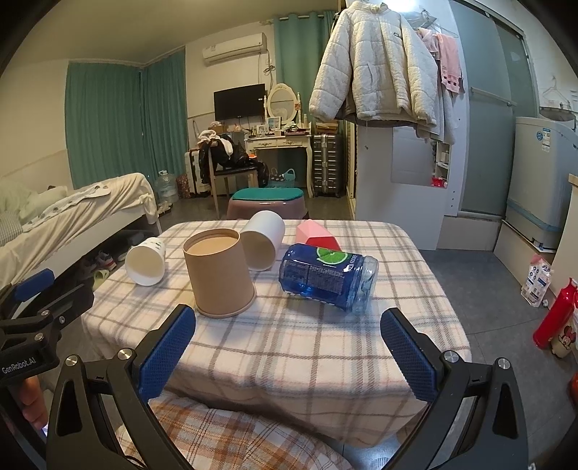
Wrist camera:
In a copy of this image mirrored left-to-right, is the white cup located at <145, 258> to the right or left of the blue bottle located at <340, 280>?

Right

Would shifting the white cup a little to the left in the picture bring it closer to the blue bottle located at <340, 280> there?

No

